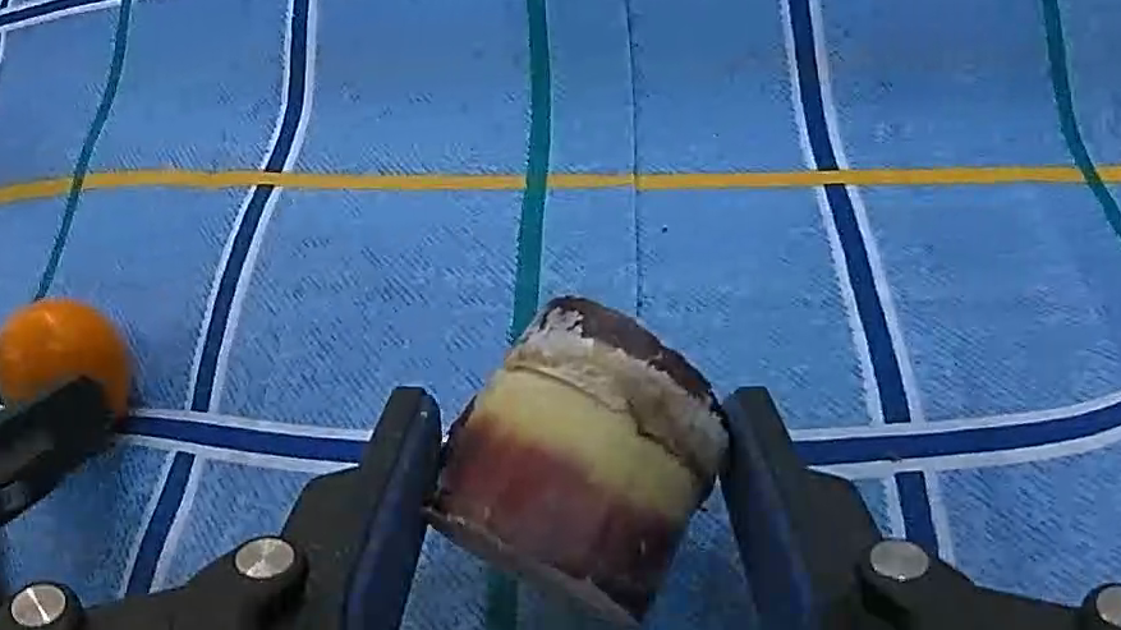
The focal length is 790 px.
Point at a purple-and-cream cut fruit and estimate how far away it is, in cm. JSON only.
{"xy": [579, 496], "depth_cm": 9.3}
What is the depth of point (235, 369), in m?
0.169
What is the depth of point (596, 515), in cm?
9.2
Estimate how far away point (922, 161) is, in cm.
19.3
